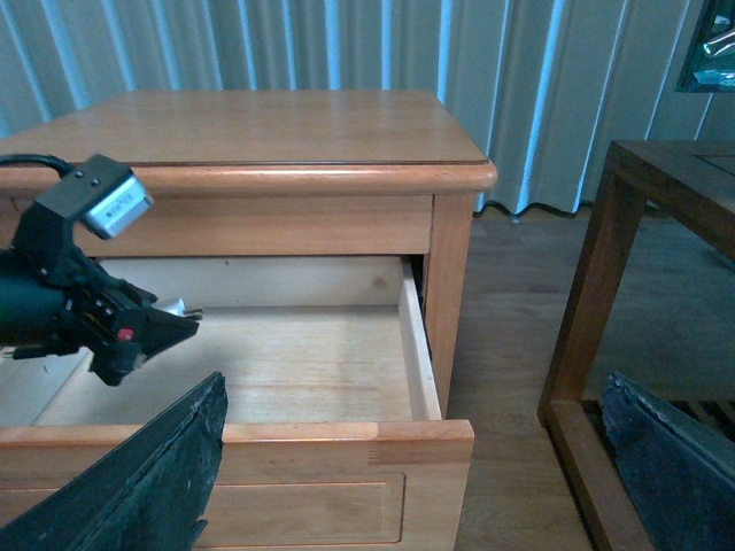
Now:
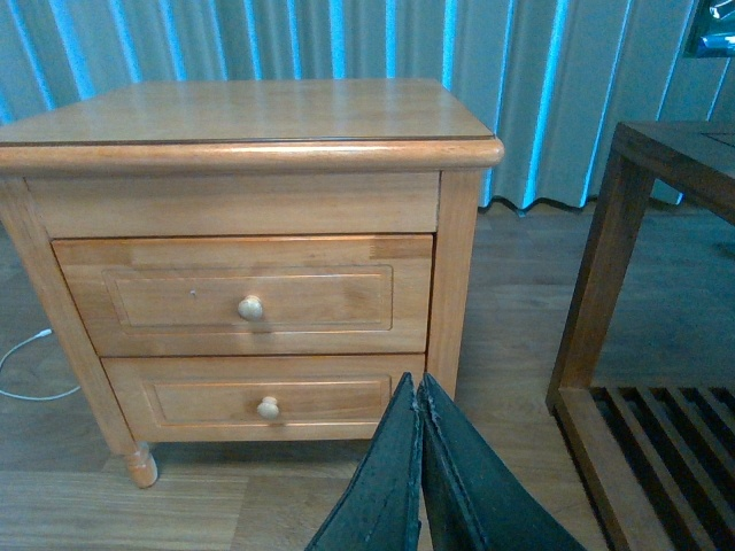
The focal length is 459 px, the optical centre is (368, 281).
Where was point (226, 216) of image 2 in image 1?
[218, 237]
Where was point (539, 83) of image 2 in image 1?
[534, 89]
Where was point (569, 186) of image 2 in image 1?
[562, 192]
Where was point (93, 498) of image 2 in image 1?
hidden
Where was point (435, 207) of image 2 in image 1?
[428, 229]
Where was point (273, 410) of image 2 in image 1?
hidden
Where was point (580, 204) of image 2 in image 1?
[573, 210]
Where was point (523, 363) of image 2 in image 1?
[515, 373]
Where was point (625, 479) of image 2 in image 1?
[615, 494]
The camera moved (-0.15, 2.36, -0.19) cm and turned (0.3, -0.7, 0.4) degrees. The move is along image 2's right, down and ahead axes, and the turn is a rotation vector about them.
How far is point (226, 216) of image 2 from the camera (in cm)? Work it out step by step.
Same point in image 1: (218, 237)
Lens distortion: small
Corrected for the turn = (218, 237) rotated by (-0.3, 0.7, -0.4) degrees = (224, 241)
Disparity in y = 241 − 216 = 25 px
Pixels from centre = 241 − 281 = -40 px
Depth = (focal length × move down − pixels from centre × move ahead) ÷ disparity = (459 × 2.36 − (-40) × (-0.19)) ÷ 25 = (1083.24 − 7.6) ÷ 25 = 1075.64 ÷ 25 = 43.0 cm
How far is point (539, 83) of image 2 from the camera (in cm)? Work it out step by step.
Same point in image 1: (534, 89)
Lens distortion: small
Corrected for the turn = (534, 89) rotated by (-0.3, 0.7, -0.4) degrees = (539, 90)
Disparity in y = 90 − 83 = 7 px, too small to triangulate
Estimated depth ≈ 134.8 cm
